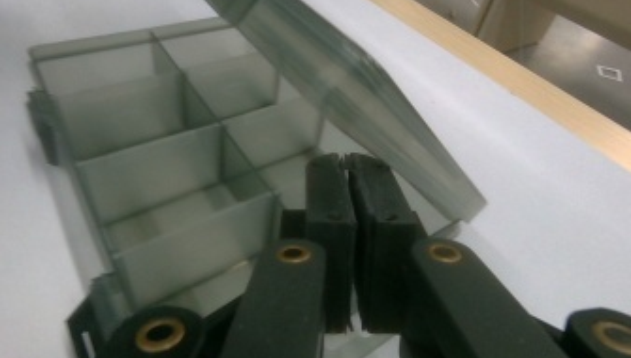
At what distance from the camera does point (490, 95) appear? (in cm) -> 32.3 cm
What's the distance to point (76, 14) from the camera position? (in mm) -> 311 mm
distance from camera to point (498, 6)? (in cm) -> 152.9 cm
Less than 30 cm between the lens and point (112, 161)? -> Yes
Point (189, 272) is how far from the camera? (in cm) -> 16.7 cm
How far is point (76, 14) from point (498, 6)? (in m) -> 1.590 m
